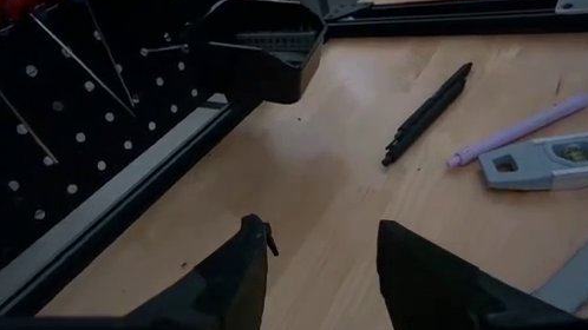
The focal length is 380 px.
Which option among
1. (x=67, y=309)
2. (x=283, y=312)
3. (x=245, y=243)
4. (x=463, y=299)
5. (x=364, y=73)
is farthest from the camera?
(x=364, y=73)

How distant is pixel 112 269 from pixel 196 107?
0.631ft

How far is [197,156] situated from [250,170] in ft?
0.240

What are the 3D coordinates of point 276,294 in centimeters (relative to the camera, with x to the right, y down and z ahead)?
(-1.2, 8.8, 25.8)

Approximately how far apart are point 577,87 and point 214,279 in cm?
39.6

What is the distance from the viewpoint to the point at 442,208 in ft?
0.919

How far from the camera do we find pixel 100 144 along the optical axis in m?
0.343

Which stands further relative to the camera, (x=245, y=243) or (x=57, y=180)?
(x=57, y=180)

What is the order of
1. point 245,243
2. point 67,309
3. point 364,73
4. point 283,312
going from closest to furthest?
point 245,243 < point 283,312 < point 67,309 < point 364,73

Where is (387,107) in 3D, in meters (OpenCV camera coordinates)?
(0.097, -0.059, 0.399)

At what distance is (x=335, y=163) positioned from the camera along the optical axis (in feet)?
1.153

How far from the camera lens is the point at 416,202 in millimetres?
290

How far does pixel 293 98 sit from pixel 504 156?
0.174 metres

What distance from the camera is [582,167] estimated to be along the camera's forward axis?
0.837 ft

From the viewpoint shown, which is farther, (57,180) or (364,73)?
(364,73)

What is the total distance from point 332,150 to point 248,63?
4.45 inches

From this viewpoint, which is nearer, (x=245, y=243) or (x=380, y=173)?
(x=245, y=243)

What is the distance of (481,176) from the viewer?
293 millimetres

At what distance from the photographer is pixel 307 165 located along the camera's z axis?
0.359 meters

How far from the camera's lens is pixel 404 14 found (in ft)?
1.784

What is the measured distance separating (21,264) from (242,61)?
0.247m

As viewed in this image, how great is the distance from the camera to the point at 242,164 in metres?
0.388

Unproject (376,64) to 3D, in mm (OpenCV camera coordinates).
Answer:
(102, -125, 480)
